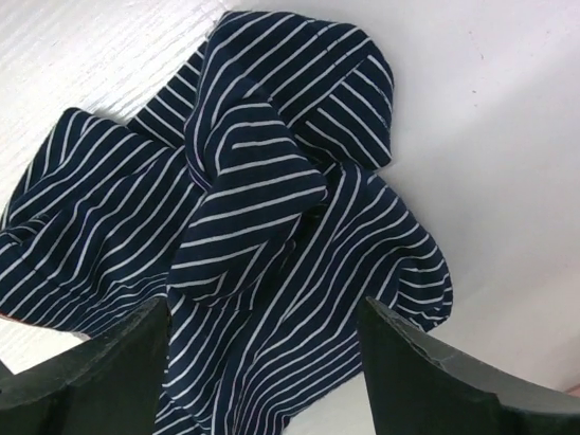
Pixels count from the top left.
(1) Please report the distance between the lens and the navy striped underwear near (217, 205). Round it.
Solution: 17 cm
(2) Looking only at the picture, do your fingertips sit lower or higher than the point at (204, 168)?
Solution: lower
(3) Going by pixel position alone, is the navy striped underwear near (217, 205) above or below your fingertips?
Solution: above
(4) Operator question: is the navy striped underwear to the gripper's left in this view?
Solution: yes
